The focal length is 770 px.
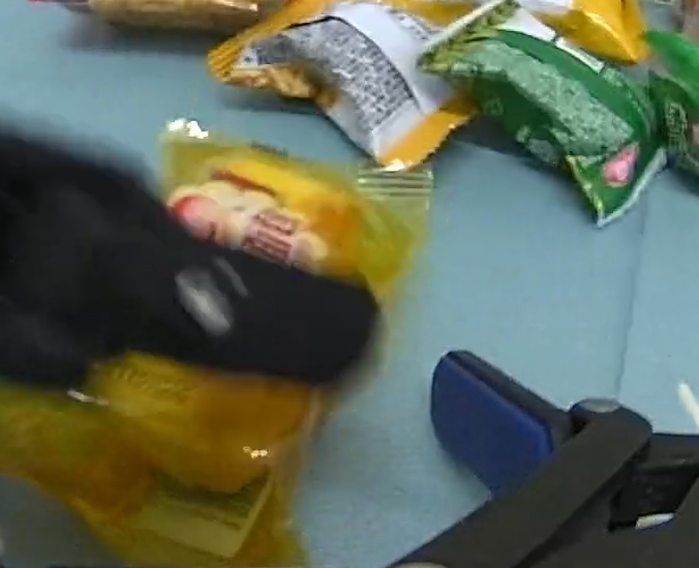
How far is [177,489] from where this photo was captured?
4.98 inches

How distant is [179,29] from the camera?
28.1cm

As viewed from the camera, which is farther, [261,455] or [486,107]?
[486,107]

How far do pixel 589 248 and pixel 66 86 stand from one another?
0.606ft

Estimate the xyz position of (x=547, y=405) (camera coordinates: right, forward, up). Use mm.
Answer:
(29, 109, -18)

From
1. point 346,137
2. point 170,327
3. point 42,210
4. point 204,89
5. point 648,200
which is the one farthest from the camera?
point 204,89

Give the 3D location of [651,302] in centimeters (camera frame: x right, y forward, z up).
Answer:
(7.6, 18.3, -0.6)

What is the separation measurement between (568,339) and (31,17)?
10.17 inches

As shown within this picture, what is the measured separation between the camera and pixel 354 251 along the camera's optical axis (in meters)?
0.158

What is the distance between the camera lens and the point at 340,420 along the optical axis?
0.160m

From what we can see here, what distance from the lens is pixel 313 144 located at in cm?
22.8

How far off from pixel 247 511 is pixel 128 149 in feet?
0.453

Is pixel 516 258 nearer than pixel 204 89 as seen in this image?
Yes

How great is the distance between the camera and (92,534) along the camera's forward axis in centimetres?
13.9

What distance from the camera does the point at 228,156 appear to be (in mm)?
161

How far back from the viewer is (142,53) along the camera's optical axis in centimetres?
27.0

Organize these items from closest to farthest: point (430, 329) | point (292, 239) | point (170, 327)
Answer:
point (170, 327) < point (292, 239) < point (430, 329)

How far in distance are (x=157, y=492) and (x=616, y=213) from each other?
14.0 cm

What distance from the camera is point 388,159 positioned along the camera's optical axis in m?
0.203

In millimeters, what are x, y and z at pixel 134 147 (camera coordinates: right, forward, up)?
(-66, 227, 42)

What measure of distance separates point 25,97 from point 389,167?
0.138 meters

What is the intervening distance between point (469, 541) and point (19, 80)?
9.96 inches

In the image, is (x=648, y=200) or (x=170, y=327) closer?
(x=170, y=327)
